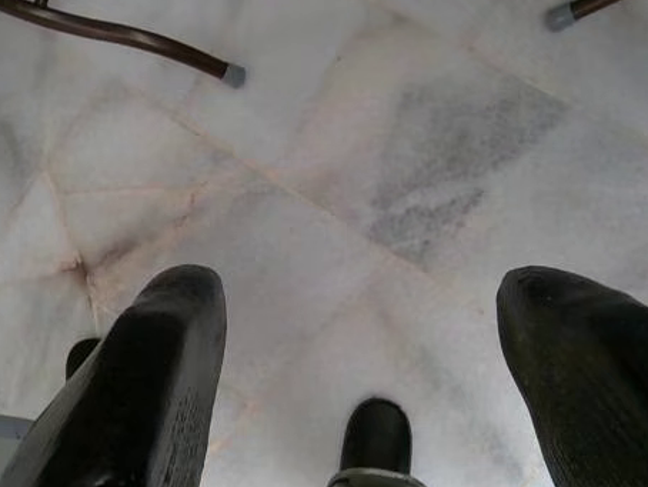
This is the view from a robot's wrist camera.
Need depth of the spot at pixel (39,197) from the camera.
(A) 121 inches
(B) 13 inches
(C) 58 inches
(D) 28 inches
(D)
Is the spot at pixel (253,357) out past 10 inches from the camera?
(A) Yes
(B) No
(A)
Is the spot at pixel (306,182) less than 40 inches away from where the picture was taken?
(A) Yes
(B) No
(A)
